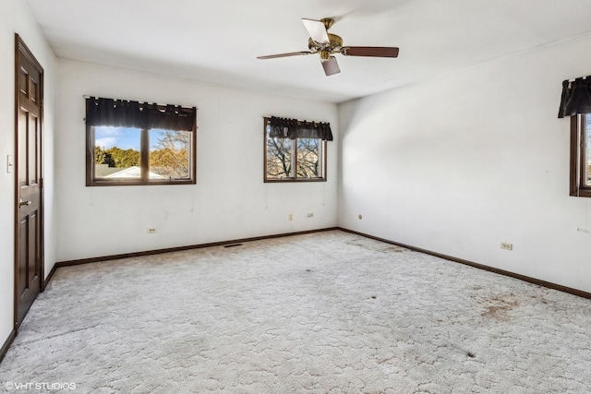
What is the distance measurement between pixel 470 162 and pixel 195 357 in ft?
13.3

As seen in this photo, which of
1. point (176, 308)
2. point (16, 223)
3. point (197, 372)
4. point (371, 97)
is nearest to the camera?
point (197, 372)

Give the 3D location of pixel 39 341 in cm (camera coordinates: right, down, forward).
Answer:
(-190, 107, 232)

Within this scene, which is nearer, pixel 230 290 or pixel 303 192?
pixel 230 290

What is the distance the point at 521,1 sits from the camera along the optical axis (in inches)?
102

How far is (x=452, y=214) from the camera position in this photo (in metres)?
4.54

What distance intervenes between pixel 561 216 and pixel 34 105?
554 cm

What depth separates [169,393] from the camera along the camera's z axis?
5.87 feet

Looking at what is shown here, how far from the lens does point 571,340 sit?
2.38 meters

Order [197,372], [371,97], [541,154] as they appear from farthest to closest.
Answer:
[371,97], [541,154], [197,372]

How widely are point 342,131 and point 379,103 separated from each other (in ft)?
3.60

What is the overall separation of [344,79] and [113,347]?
443 cm

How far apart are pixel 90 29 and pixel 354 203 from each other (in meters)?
4.92

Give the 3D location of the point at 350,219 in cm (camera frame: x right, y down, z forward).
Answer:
(113, 46, 645)

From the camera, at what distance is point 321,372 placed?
2.00 meters

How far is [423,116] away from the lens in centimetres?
490

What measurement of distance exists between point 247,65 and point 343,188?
331cm

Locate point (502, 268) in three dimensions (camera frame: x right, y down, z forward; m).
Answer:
(2.62, 0.90, 3.96)

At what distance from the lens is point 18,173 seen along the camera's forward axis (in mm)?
2426

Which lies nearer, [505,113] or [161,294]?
[161,294]

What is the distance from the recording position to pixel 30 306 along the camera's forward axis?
285cm

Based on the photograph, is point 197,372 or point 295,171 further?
point 295,171

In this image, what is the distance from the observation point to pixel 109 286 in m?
3.45
